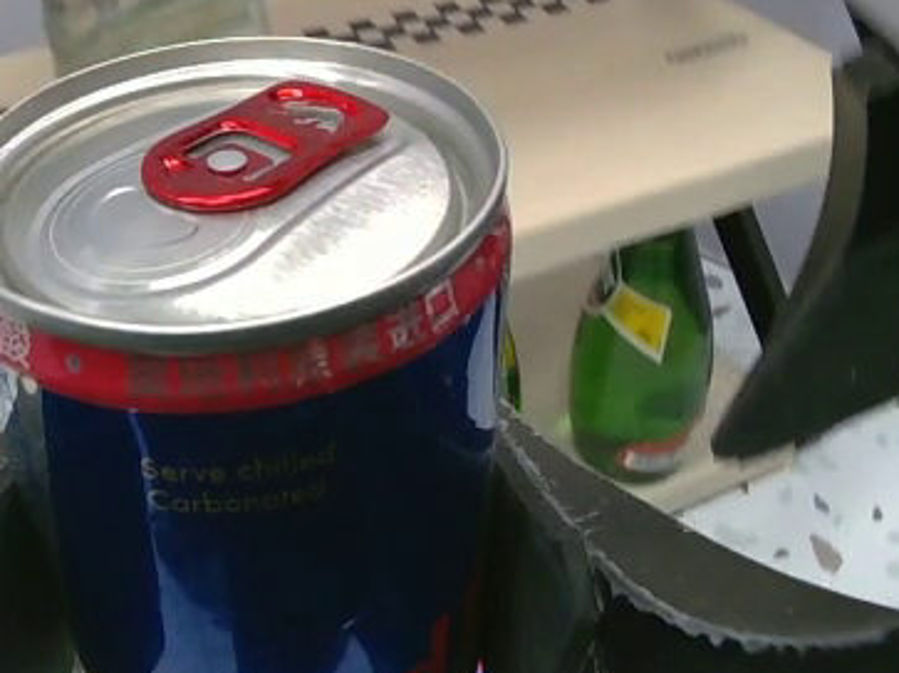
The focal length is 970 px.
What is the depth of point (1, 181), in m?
0.09
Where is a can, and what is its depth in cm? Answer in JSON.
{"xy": [231, 248], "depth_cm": 8.0}
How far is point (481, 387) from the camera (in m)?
0.09
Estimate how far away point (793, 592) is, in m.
0.07
